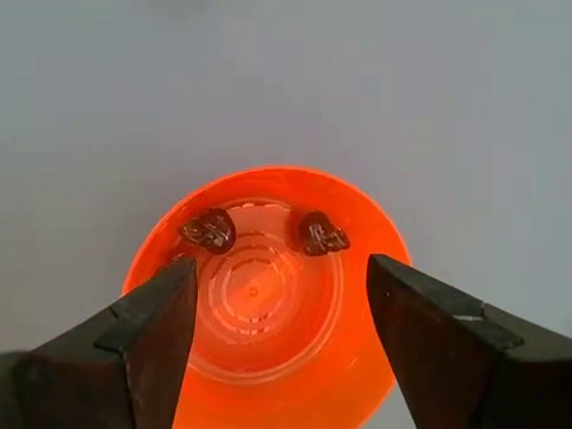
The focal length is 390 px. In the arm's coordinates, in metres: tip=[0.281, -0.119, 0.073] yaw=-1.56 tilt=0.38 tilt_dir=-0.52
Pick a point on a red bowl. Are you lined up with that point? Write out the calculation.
Red bowl: at (263, 286)
Going straight down, the gripper lands at: (235, 247)
Offset right in the image ~ 0.015 m
Offset up in the image ~ -0.019 m
Image right, in the arm's axes = (cos(yaw), sin(yaw)) = (cos(-1.56), sin(-1.56)) = (0.011, -1.000)
Image up, in the arm's axes = (-sin(yaw), cos(yaw)) = (1.000, 0.011)
Move = offset right * image right + offset up * image up = 0.015 * (0.011, -1.000) + (-0.019) * (1.000, 0.011) = (-0.019, -0.015) m
Target = tip + move = (0.281, -0.119) + (-0.019, -0.015) = (0.262, -0.134) m
Distance to move = sqrt((-0.019)**2 + (-0.015)**2) = 0.024 m
Lined up (within 0.02 m)? 0.024 >= 0.02, so no
